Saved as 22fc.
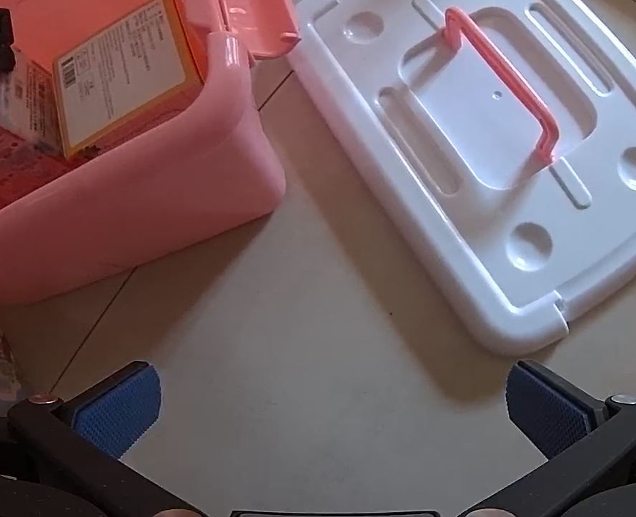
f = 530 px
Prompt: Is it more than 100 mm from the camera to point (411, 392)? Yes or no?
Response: Yes

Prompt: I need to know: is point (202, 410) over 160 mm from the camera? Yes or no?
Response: Yes

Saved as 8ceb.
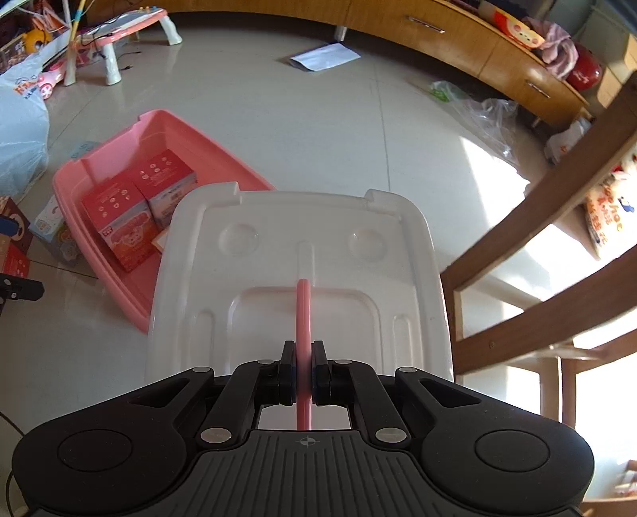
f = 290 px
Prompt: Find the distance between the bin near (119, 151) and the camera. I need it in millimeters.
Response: The range from the camera to the bin near (119, 151) is 320 mm.

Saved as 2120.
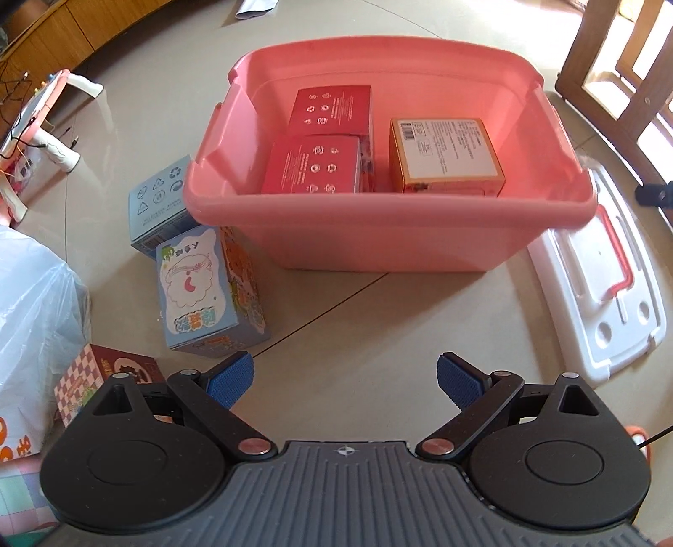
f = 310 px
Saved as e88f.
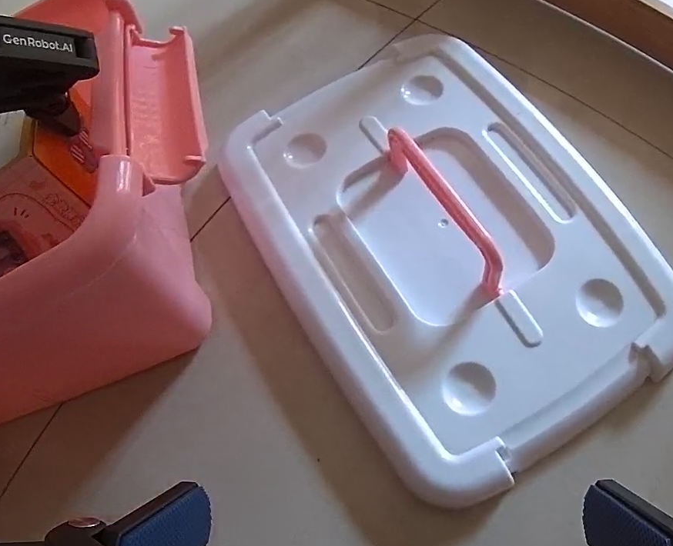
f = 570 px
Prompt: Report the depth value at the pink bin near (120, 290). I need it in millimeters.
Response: Measured from the camera, the pink bin near (120, 290) is 239 mm away.

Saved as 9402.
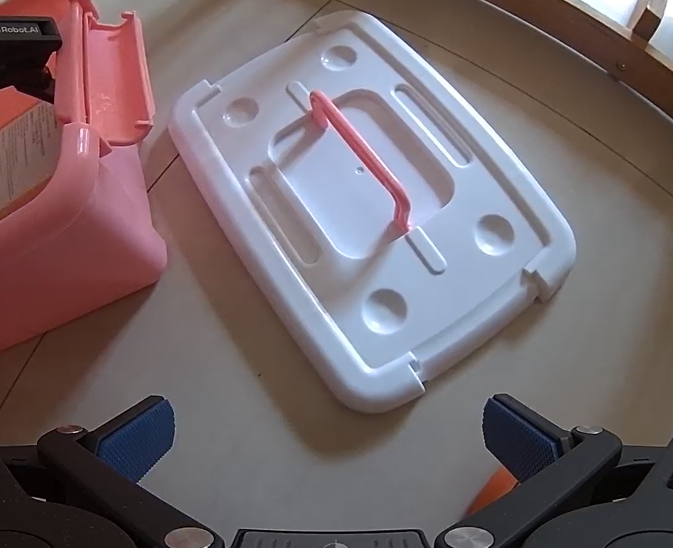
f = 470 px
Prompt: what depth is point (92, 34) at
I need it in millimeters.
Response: From the lens, point (92, 34) is about 224 mm away.

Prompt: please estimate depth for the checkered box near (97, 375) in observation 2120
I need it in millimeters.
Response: Measured from the camera, the checkered box near (97, 375) in observation 2120 is 195 mm away.

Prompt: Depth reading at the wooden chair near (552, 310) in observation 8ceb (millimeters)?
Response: From the look of it, the wooden chair near (552, 310) in observation 8ceb is 215 mm from the camera.

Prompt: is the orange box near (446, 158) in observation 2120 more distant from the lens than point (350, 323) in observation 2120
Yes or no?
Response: No

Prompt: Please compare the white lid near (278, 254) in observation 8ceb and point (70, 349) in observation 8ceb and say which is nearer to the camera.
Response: The nearer to the camera, of the white lid near (278, 254) in observation 8ceb and point (70, 349) in observation 8ceb, is the white lid near (278, 254) in observation 8ceb.

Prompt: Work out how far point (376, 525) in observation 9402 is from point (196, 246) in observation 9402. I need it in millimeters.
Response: From point (376, 525) in observation 9402 to point (196, 246) in observation 9402 it is 225 mm.

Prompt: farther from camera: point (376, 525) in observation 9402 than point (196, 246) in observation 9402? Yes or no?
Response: No

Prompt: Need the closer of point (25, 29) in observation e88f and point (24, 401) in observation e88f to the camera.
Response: When point (25, 29) in observation e88f and point (24, 401) in observation e88f are compared by distance to the camera, the closer is point (25, 29) in observation e88f.

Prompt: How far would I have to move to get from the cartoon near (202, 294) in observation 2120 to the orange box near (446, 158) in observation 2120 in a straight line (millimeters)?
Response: Between the cartoon near (202, 294) in observation 2120 and the orange box near (446, 158) in observation 2120, the distance is 239 mm.

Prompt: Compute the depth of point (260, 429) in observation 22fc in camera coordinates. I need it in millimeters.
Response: Measured from the camera, point (260, 429) in observation 22fc is 319 mm away.

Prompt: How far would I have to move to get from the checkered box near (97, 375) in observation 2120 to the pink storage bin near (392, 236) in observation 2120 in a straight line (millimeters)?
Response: Going straight from the checkered box near (97, 375) in observation 2120 to the pink storage bin near (392, 236) in observation 2120 covers 269 mm.

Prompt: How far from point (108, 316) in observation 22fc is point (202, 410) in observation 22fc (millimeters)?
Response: distance from point (202, 410) in observation 22fc to point (108, 316) in observation 22fc is roughly 96 mm

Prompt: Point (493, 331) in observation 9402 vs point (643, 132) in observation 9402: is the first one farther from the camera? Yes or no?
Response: No

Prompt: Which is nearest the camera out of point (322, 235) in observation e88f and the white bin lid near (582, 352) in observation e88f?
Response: For point (322, 235) in observation e88f versus the white bin lid near (582, 352) in observation e88f, closer to the camera is the white bin lid near (582, 352) in observation e88f.

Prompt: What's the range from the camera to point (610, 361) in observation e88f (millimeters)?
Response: Relative to the camera, point (610, 361) in observation e88f sits at a depth of 279 mm.

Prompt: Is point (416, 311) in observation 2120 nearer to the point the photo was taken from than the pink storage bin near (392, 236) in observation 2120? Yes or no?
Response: No

